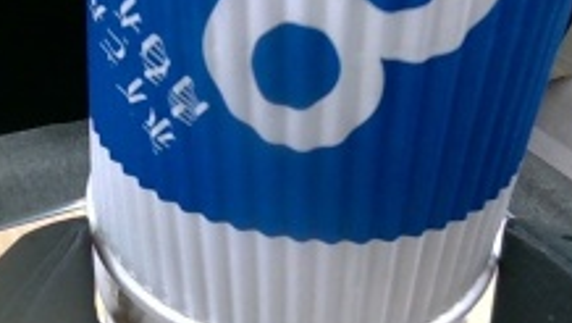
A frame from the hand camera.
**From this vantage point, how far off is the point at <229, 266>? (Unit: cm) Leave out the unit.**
6.4

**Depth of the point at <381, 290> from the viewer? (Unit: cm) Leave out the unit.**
6.7

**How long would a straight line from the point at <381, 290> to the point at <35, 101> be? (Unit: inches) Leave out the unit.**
57.0

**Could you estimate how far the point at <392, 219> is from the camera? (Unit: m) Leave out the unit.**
0.062

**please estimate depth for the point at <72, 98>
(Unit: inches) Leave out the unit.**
55.7

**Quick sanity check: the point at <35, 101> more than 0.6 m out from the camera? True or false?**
True.

